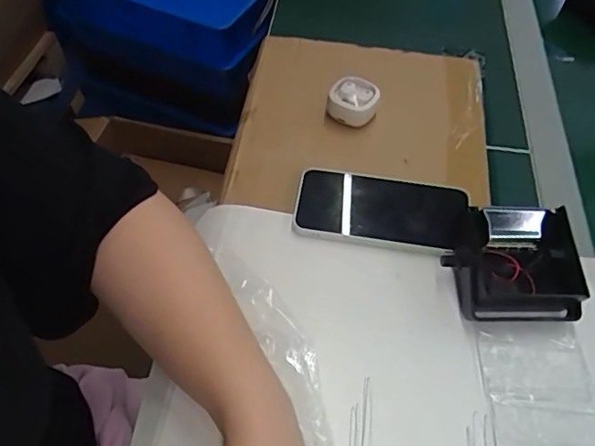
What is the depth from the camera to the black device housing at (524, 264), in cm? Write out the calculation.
Opposite edges: (440, 262), (581, 263)
Actual size parallel to the image plane ~ 11.3 cm
Size in the image = sqrt((581 - 440)**2 + (263 - 262)**2) = 141 px
Focal length ~ 530 px
Distance = focal length * actual size / size in the image = 530 * 11.3 / 141 = 42.5 cm
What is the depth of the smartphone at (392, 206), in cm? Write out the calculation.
Opposite edges: (296, 199), (467, 223)
Actual size parallel to the image plane ~ 15.3 cm
Size in the image = sqrt((467 - 296)**2 + (223 - 199)**2) = 173 px
Distance = focal length * actual size / size in the image = 530 * 15.3 / 173 = 46.9 cm
